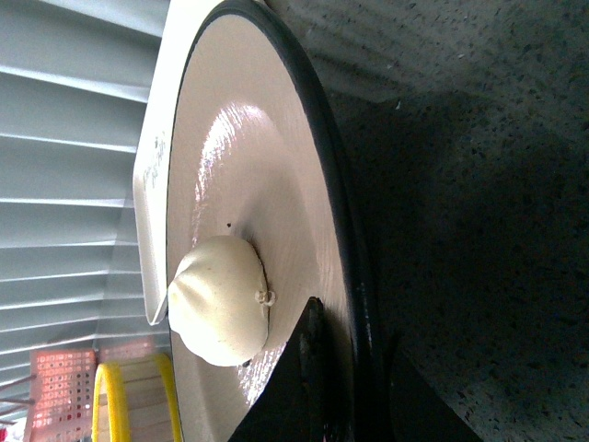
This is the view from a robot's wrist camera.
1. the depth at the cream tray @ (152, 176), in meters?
I'd say 0.509 m.
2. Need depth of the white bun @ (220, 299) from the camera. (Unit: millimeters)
141 mm.
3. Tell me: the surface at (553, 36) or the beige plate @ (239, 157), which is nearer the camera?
The surface at (553, 36) is closer to the camera.
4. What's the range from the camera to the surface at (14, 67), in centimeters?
It's 46.4 cm away.
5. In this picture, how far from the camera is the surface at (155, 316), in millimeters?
It's about 417 mm away.
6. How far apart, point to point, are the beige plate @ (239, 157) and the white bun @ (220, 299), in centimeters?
About 6.7 cm, straight-line.
